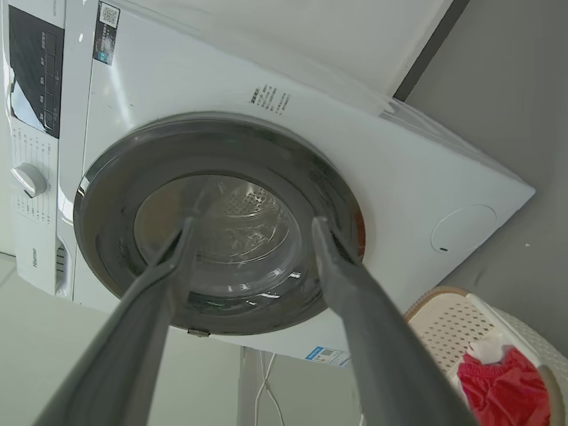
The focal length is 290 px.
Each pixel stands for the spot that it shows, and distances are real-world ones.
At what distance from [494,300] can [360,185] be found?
0.332 m

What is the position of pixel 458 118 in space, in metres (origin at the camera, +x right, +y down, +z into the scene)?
(0.426, -0.233, 0.766)

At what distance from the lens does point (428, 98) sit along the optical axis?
89.1 centimetres

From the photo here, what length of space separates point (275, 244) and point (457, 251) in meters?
0.342

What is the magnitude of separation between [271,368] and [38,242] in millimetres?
1107

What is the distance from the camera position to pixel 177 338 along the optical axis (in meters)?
1.361

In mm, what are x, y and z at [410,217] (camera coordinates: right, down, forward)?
(210, 8, 523)

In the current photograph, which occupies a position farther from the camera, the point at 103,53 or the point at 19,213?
the point at 19,213

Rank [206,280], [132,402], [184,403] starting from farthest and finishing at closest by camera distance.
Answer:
[184,403] → [206,280] → [132,402]

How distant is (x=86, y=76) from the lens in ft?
1.144

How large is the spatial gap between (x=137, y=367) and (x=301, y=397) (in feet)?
3.715

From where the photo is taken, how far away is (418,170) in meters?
0.469

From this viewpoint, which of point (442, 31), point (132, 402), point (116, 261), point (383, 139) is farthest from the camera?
point (442, 31)

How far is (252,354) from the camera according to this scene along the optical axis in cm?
149.9

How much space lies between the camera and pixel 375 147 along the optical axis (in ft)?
1.441

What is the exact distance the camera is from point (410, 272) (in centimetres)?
60.5

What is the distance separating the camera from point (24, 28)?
0.316 metres

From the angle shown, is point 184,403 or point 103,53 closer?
point 103,53

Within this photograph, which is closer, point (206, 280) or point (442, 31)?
point (206, 280)

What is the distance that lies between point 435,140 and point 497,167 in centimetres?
14.6

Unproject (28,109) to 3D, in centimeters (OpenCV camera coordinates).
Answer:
(-36.3, -14.9, 37.3)

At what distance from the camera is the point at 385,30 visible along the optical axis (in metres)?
0.870

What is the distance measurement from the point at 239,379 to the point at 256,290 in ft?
3.272
